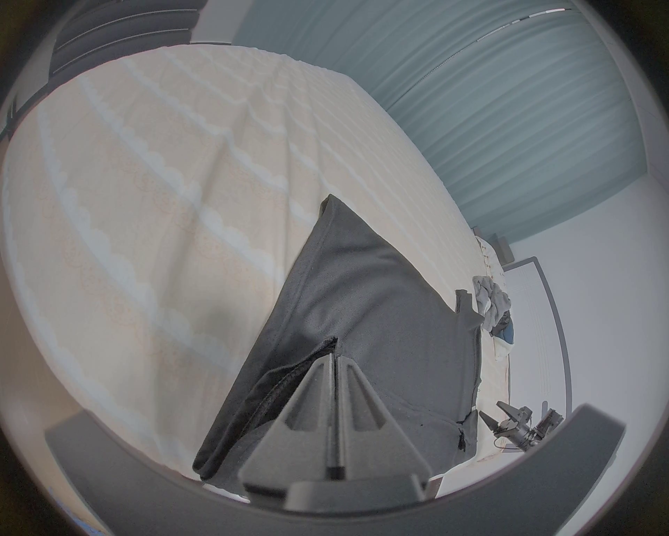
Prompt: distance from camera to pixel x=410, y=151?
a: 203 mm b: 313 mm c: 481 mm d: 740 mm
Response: d

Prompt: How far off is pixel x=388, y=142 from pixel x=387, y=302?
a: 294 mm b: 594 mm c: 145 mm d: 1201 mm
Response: b

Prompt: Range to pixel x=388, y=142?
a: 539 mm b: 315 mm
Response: a

